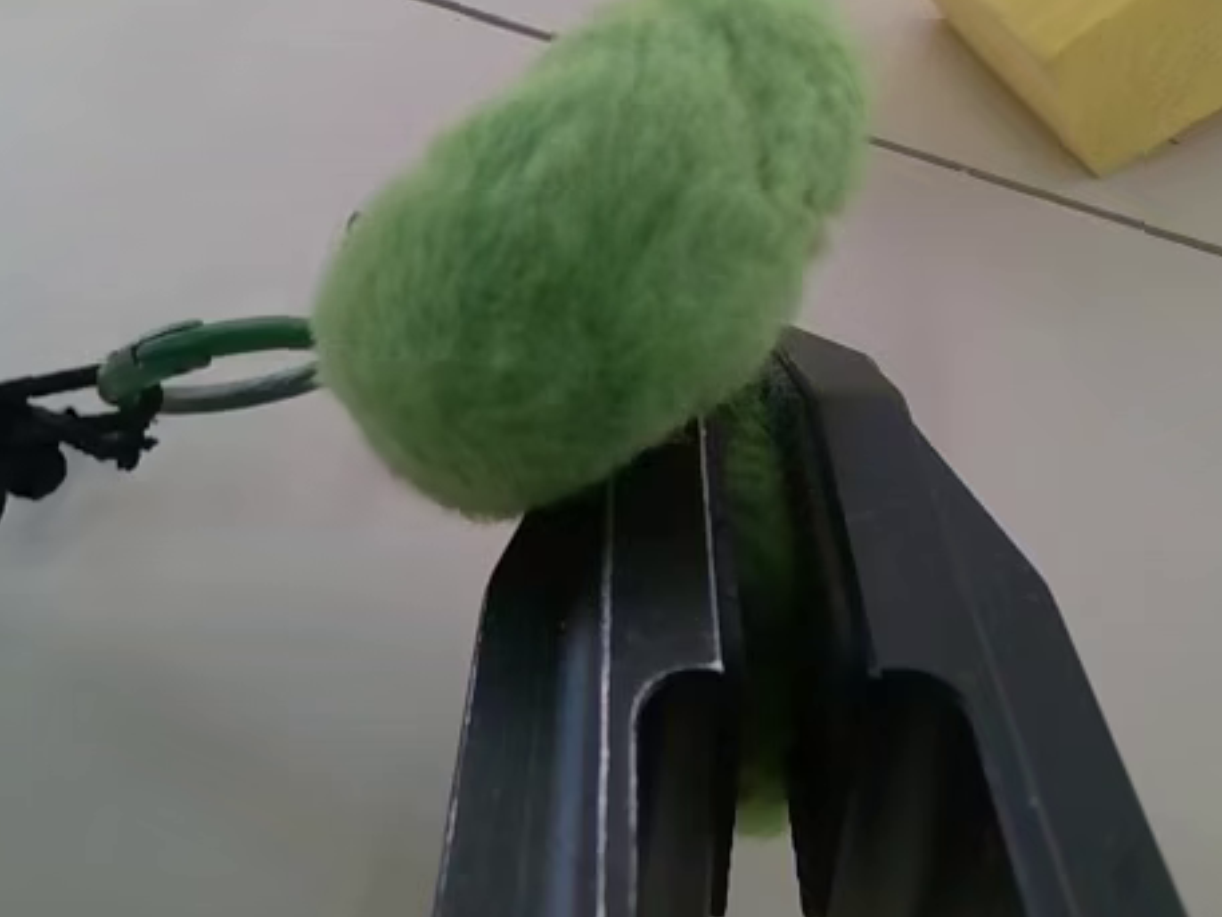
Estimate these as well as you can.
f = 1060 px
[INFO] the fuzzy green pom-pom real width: 25 mm.
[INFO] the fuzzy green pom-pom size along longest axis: 41 mm.
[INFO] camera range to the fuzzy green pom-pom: 63 mm.
